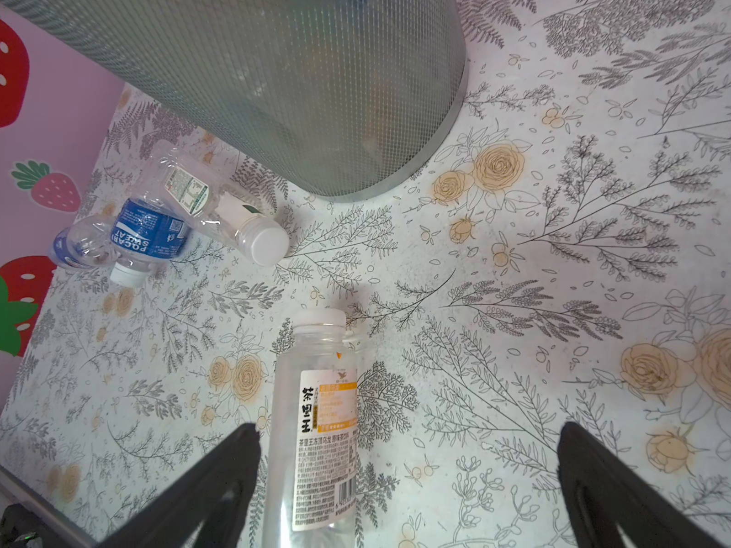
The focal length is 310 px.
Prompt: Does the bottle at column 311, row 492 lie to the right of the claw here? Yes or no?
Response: no

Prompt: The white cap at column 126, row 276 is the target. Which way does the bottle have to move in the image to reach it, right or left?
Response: left

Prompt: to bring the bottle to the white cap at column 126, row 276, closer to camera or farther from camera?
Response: farther

